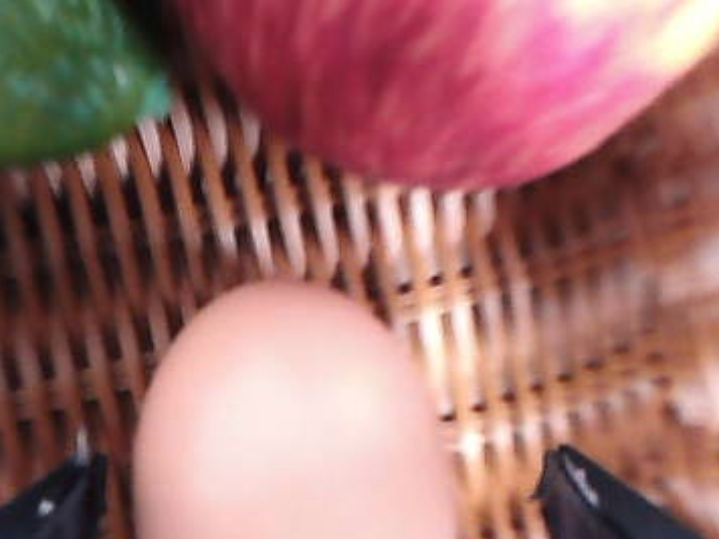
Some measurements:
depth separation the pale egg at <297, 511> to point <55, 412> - 3.6 centimeters
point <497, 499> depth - 15.6 centimeters
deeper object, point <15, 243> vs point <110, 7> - Point <15, 243>
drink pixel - No drink in view
